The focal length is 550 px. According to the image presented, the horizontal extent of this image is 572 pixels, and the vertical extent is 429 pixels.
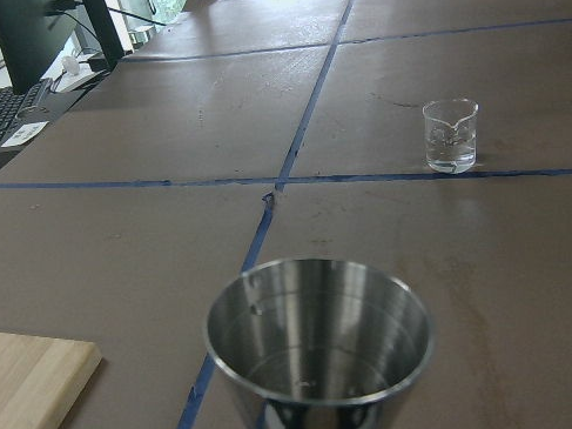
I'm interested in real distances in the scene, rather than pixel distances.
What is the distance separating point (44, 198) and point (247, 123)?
26.1cm

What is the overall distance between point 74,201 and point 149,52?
1.661 ft

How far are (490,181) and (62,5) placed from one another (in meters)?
0.888

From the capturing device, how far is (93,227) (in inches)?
22.12

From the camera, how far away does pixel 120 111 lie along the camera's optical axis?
806 millimetres

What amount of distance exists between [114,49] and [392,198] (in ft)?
2.544

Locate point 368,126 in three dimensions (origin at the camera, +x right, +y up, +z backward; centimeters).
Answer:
(9.5, 10.3, -63.5)

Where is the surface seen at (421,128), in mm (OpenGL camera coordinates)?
(150, 95, -609)

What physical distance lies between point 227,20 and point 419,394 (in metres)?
0.937

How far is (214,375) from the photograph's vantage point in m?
0.382

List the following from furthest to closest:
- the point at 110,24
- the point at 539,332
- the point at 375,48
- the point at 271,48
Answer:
the point at 110,24 → the point at 271,48 → the point at 375,48 → the point at 539,332

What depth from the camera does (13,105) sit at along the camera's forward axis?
1.160 m

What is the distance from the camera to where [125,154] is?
686 mm

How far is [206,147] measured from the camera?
2.173 ft

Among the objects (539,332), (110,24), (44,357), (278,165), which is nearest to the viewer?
(539,332)

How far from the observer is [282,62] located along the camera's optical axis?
2.795 feet

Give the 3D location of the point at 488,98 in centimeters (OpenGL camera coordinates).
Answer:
(23.5, 13.6, -64.0)

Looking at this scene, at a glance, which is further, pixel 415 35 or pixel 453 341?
pixel 415 35

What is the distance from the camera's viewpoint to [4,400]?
37.2cm

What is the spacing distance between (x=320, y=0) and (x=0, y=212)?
2.492 feet

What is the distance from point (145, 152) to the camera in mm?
683

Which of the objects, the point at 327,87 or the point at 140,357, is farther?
the point at 327,87

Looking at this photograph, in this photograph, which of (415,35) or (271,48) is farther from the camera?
(271,48)
